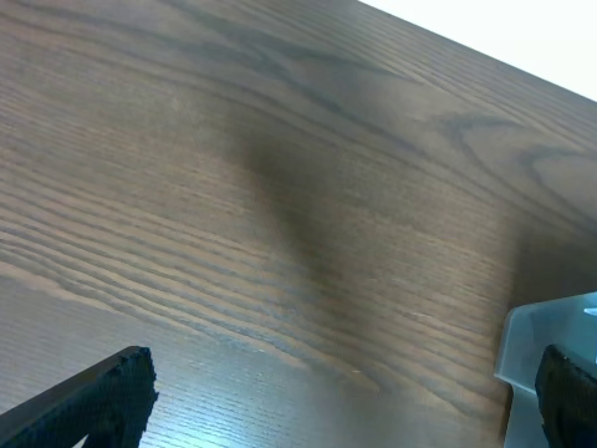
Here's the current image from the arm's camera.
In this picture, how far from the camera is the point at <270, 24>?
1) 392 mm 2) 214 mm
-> 1)
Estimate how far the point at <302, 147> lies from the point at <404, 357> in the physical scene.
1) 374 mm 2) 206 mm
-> 2)
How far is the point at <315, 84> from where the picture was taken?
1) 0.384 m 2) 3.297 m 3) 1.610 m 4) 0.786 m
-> 1)
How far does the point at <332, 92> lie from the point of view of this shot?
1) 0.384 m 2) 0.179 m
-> 1)
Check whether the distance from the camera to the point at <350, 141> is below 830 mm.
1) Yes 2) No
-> 1)
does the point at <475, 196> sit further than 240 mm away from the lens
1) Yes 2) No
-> 1)
